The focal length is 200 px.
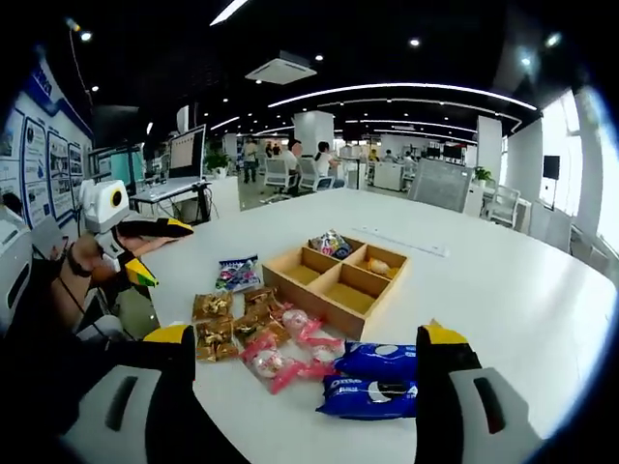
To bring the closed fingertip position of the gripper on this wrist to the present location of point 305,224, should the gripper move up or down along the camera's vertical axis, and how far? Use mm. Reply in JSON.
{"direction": "up", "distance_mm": 91}

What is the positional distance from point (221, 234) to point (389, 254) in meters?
0.483

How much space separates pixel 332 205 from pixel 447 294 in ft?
2.110

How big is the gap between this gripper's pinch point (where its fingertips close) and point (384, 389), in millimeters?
112

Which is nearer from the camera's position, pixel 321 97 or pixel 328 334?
pixel 328 334

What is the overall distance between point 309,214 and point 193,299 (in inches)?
21.29

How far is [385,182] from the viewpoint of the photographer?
16.546 feet

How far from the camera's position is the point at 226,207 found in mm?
2151

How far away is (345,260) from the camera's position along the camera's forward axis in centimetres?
36.9

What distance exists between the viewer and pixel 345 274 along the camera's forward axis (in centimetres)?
35.7

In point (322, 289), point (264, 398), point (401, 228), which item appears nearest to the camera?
point (264, 398)

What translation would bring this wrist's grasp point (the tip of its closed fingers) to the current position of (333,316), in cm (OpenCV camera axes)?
(2.7, 5.6, 13.7)

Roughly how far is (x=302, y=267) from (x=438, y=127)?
673.6cm

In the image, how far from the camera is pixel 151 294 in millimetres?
318

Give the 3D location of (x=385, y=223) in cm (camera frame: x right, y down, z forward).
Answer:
(27.8, -4.2, 66.7)

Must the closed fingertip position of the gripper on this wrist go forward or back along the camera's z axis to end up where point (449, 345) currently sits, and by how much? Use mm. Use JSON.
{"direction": "back", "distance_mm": 59}

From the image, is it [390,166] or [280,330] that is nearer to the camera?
[280,330]

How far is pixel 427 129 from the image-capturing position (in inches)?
188.42

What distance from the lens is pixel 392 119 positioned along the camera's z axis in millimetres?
5006

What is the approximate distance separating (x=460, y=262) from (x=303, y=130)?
5.480 meters

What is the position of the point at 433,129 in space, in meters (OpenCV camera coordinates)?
(3.925, -3.267, 4.674)

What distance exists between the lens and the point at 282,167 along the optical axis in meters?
3.401

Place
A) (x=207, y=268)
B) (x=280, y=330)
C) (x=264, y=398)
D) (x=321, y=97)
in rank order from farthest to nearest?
(x=321, y=97)
(x=207, y=268)
(x=280, y=330)
(x=264, y=398)

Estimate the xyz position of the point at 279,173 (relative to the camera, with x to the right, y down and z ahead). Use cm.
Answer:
(-46.6, -110.8, 348.1)

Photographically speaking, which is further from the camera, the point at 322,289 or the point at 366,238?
the point at 366,238

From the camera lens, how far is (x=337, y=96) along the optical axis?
455.6cm

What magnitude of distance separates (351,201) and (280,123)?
17.723 feet
